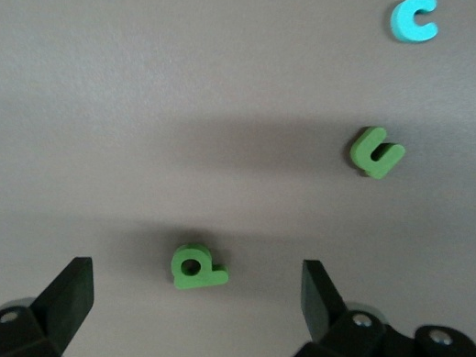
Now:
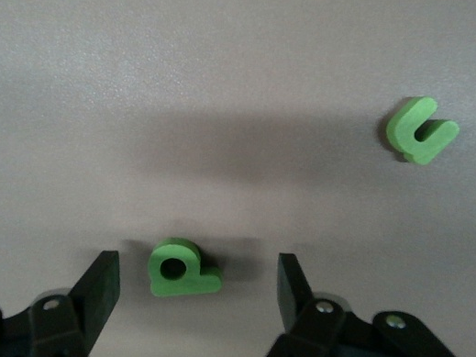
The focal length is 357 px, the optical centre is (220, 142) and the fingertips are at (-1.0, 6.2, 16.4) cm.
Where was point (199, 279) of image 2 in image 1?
[211, 274]
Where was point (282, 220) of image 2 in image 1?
[273, 220]
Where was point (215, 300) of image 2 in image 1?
[225, 290]
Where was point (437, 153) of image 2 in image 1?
[389, 169]
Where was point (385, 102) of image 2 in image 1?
[348, 131]
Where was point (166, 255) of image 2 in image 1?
[185, 257]
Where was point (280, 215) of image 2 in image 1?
[270, 216]
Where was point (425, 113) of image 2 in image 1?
[378, 139]
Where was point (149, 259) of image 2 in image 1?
[170, 259]
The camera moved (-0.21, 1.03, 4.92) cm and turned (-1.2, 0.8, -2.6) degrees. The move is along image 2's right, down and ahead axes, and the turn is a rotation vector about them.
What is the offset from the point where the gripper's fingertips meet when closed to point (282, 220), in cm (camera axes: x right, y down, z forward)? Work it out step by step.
Match in image 1: (273, 220)
Lens distortion: small
With the camera's turn undone = (273, 220) rotated by (1.2, -0.8, 2.6) degrees = (264, 214)
Parallax in x = 264 - 282 = -18 px
Pixels from centre = 264 - 220 = 44 px
Depth = (focal length * move right - pixels from centre * move ahead) / parallax = (357 * (-0.21) - 44 * 4.92) / (-18) = (-74.97 - 216.48) / (-18) = -291.45 / (-18) = 16.2 cm
Right of the camera = (x - centre x) * depth / focal length = (282 - 220) * 16.2 / 357 = 2.8 cm
Down from the camera = (y - centre y) * depth / focal length = (220 - 142) * 16.2 / 357 = 3.5 cm
From the fingertips = (right, down, depth) - fingertips = (2.8, 3.5, 16.2) - (-1.0, 6.2, 16.4) = (3.8, -2.7, -0.2) cm
Would closing now pinch that exact spot? no
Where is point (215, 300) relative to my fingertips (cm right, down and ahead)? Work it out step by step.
Match in image 1: (225, 290)
Lens distortion: small
With the camera's turn undone = (225, 290) rotated by (1.2, -0.8, 2.6) degrees = (214, 281)
Parallax in y = 281 - 300 = -19 px
Pixels from centre = 281 - 142 = 139 px
Depth = (focal length * move down - pixels from centre * move ahead) / parallax = (357 * 1.03 - 139 * 4.92) / (-19) = (367.71 - 683.88) / (-19) = -316.17 / (-19) = 16.6 cm
Right of the camera = (x - centre x) * depth / focal length = (215 - 220) * 16.6 / 357 = -0.2 cm
Down from the camera = (y - centre y) * depth / focal length = (300 - 142) * 16.6 / 357 = 7.3 cm
From the fingertips = (right, down, depth) - fingertips = (-0.2, 7.3, 16.6) - (-1.0, 6.2, 16.4) = (0.8, 1.1, 0.2) cm
Would closing now pinch that exact spot? maybe
